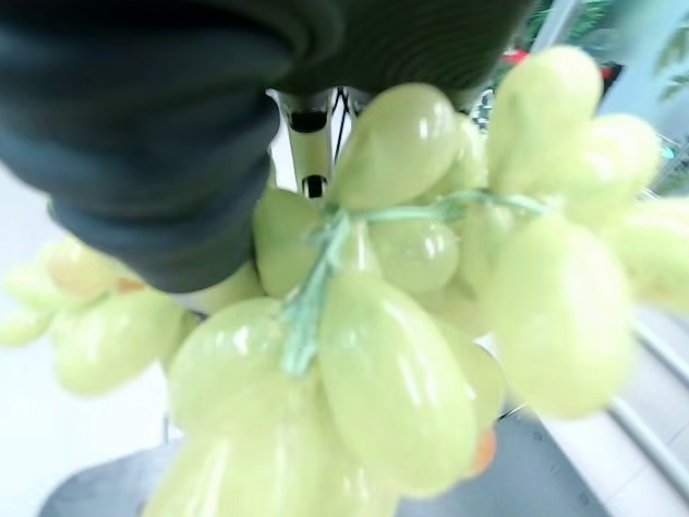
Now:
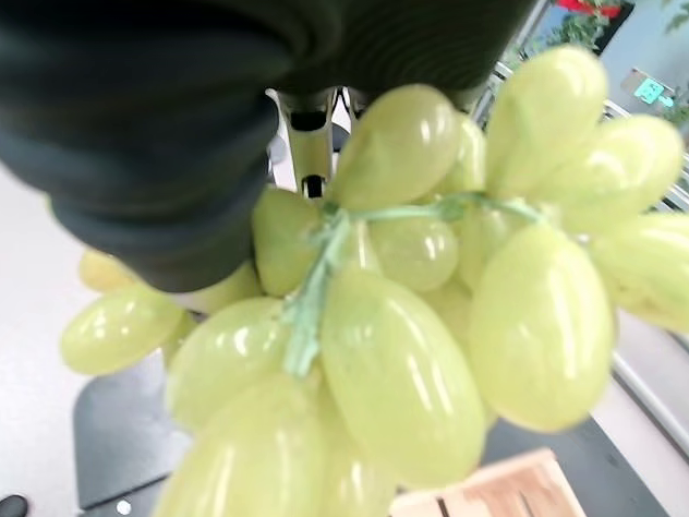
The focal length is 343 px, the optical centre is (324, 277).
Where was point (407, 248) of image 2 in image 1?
moved
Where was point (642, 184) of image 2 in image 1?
moved
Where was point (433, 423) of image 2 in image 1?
moved
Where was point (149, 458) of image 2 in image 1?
out of view
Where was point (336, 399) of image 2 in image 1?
moved
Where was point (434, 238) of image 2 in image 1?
moved
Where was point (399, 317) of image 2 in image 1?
moved
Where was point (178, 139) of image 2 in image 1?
on the gripper
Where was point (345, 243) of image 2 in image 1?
moved
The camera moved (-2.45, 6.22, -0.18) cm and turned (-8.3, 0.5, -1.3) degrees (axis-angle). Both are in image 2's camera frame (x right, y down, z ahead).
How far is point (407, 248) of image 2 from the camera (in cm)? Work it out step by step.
Same point in image 1: it moved, so can't triangulate
Depth by eye ≈ 8.4 cm
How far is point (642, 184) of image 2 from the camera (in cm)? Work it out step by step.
Same point in image 1: it moved, so can't triangulate
Depth by eye ≈ 7.7 cm
